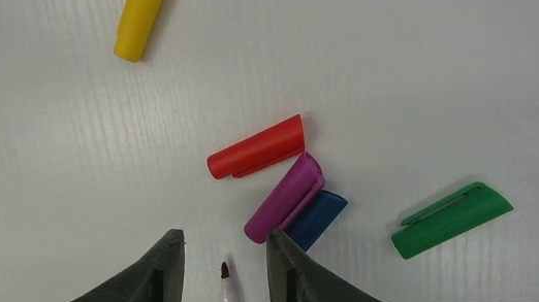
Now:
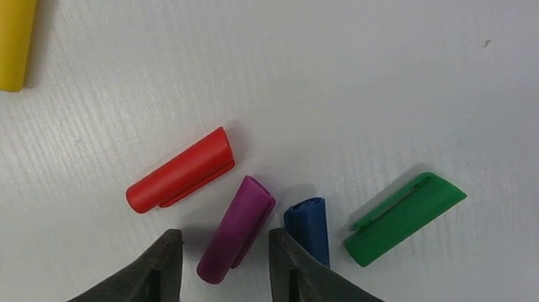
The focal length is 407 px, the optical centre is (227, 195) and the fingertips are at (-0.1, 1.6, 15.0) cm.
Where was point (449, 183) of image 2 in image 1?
[499, 195]
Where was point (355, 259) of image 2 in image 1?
[399, 251]
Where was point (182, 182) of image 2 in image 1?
[256, 158]
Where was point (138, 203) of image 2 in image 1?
[216, 170]
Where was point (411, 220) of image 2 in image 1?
[456, 223]
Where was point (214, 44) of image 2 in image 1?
[304, 44]
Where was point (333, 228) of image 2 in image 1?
[382, 221]
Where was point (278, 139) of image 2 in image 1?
[346, 133]
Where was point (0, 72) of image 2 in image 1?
[125, 44]
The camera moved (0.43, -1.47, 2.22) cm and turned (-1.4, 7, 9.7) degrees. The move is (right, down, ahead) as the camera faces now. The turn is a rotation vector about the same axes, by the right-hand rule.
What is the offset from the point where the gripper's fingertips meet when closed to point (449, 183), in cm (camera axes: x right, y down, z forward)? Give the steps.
Match in image 1: (499, 195)
Lens distortion: small
Corrected for the turn = (499, 195) rotated by (1.4, -7, -9.7) degrees = (428, 147)
Parallax in y = 147 - 183 = -36 px
Pixels from centre = 147 - 195 = -48 px
Depth = (focal length * move down - pixels from centre * move ahead) / parallax = (407 * (-1.47) - (-48) * 2.22) / (-36) = (-598.29 - (-106.56)) / (-36) = -491.73 / (-36) = 13.7 cm
Right of the camera = (x - centre x) * depth / focal length = (449 - 227) * 13.7 / 407 = 7.5 cm
Down from the camera = (y - centre y) * depth / focal length = (183 - 195) * 13.7 / 407 = -0.4 cm
From the fingertips = (right, down, depth) - fingertips = (7.5, -0.4, 13.7) - (-0.1, 1.6, 15.0) = (7.6, -2.0, -1.3) cm
Between the fingers? no
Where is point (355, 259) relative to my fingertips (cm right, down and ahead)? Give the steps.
Match in image 1: (399, 251)
Lens distortion: small
Corrected for the turn = (399, 251) rotated by (1.4, -7, -9.7) degrees = (349, 214)
Parallax in y = 214 - 259 = -45 px
Pixels from centre = 214 - 195 = 19 px
Depth = (focal length * move down - pixels from centre * move ahead) / parallax = (407 * (-1.47) - 19 * 2.22) / (-45) = (-598.29 - 42.18) / (-45) = -640.47 / (-45) = 14.2 cm
Right of the camera = (x - centre x) * depth / focal length = (355 - 227) * 14.2 / 407 = 4.5 cm
Down from the camera = (y - centre y) * depth / focal length = (259 - 195) * 14.2 / 407 = 2.2 cm
From the fingertips = (right, down, depth) - fingertips = (4.5, 2.2, 14.2) - (-0.1, 1.6, 15.0) = (4.6, 0.6, -0.8) cm
Between the fingers? maybe
